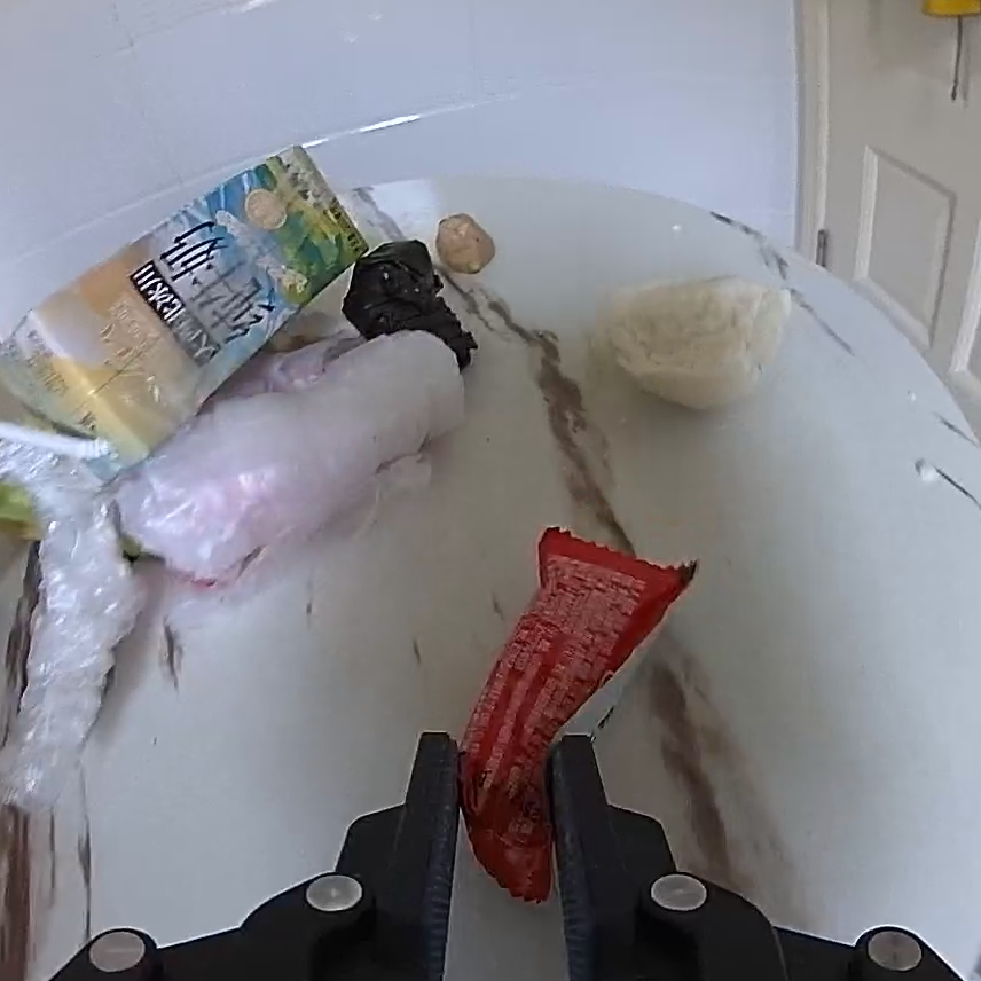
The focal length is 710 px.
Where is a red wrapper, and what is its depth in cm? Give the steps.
Pixel: (596, 605)
Opposite edges: (480, 860), (618, 553)
Span in pixels = √((618 − 480)² + (860 − 553)²) = 337 px
True span ≈ 6.0 cm
Distance from the camera = focal length × true span ÷ span in pixels = 710 × 6.0 ÷ 337 = 12.6 cm
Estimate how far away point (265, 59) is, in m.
0.94
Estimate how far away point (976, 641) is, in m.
0.14
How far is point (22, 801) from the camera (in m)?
0.15
